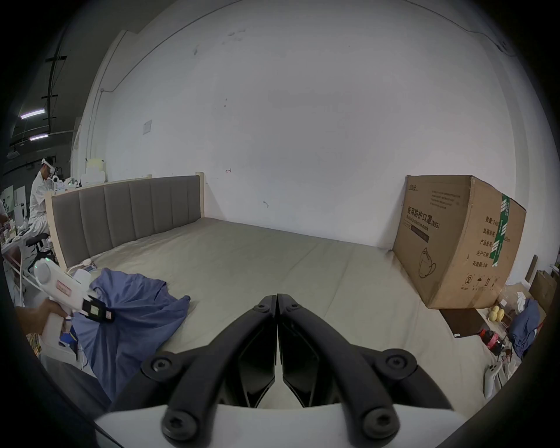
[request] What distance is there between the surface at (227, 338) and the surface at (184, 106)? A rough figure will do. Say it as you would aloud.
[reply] seventy-four inches
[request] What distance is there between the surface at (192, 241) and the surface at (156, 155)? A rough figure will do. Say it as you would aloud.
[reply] fifty-four inches
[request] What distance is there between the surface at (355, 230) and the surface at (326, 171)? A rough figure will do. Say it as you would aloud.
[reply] seventeen inches
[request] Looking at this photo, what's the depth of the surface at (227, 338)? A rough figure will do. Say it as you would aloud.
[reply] two inches
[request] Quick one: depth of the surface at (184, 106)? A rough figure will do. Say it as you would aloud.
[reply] forty-six inches
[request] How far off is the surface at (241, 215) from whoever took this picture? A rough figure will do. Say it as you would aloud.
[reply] fifty inches
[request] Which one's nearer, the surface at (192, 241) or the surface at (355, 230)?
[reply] the surface at (192, 241)
